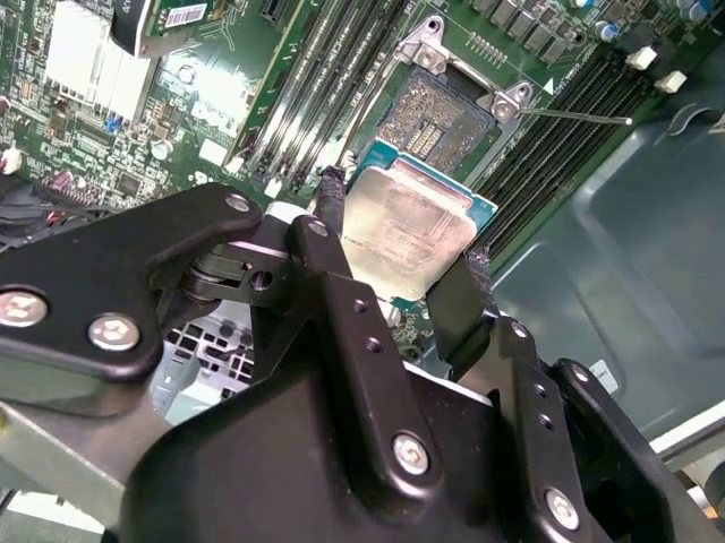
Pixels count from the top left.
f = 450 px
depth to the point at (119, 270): 0.07 metres.
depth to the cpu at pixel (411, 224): 0.14 metres.
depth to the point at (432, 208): 0.14 metres.
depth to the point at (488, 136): 0.24 metres.
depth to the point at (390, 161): 0.13 metres.
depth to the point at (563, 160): 0.24 metres.
